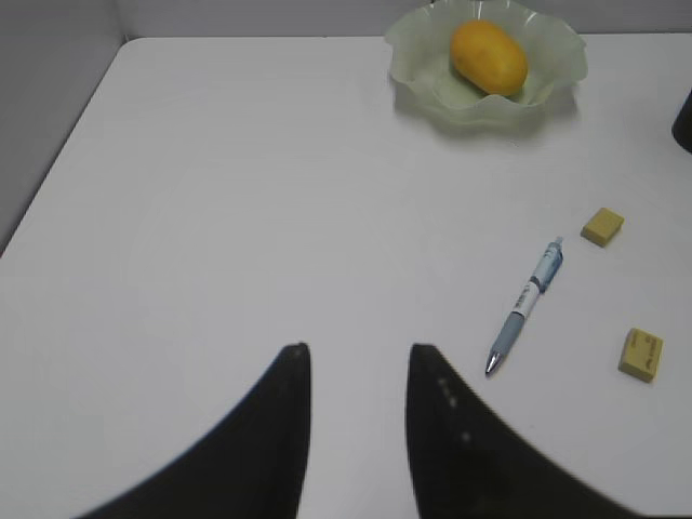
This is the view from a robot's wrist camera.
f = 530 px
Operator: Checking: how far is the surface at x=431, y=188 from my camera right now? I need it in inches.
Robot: approx. 19.9 inches
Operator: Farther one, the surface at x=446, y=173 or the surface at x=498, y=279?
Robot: the surface at x=446, y=173
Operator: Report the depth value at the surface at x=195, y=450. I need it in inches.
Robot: approx. 3.0 inches
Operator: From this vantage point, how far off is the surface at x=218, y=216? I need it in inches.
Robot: approx. 19.2 inches
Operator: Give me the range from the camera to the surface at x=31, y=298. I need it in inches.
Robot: approx. 17.0 inches
